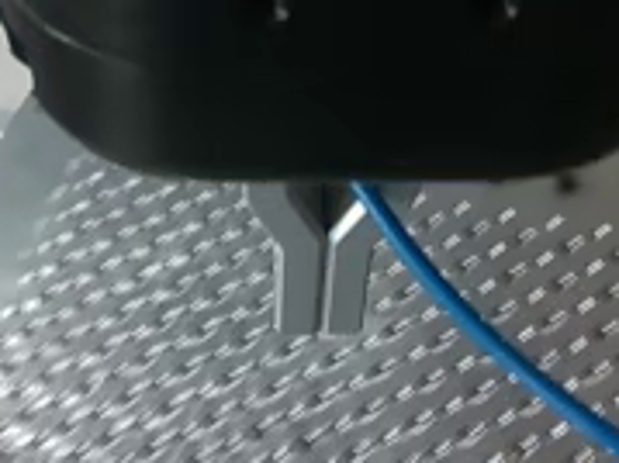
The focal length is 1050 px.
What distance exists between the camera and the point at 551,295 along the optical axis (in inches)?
17.45

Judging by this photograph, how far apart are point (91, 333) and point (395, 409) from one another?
14.0 cm

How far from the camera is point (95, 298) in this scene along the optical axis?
1.552 feet

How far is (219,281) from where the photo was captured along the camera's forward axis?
1.542 feet

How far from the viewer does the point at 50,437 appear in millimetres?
431

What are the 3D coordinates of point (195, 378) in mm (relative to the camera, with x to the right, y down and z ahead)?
(-48, 62, 440)

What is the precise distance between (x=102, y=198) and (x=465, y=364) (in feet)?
0.643

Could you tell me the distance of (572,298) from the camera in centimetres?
44.1

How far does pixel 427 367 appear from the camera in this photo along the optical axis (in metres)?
0.430

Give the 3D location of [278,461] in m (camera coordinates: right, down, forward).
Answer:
(-0.012, 0.091, 0.412)

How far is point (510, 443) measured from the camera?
40.5 cm

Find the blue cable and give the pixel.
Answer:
(596, 440)

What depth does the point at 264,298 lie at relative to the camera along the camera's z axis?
18.16 inches
